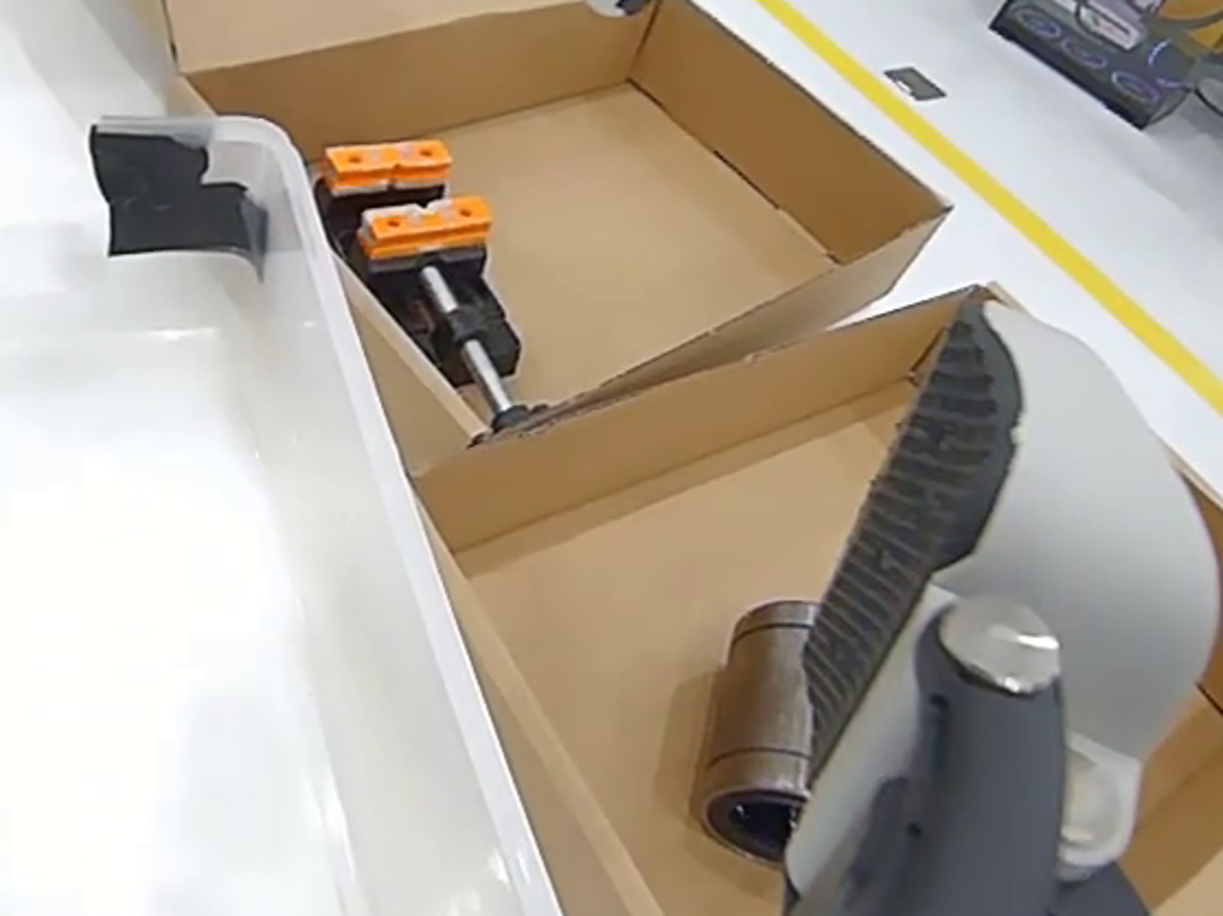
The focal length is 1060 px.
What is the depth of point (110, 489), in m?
0.38
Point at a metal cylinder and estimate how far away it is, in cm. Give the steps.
Pixel: (761, 728)
Endpoints: (739, 850), (786, 600)
Apparent span = √((786 − 739)² + (850 − 600)²) = 254 px
Real span ≈ 8.0 cm
Distance = focal length × real span / apparent span = 1060 × 8.0 / 254 = 33.4 cm
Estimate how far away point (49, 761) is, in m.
0.31
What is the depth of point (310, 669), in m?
0.35
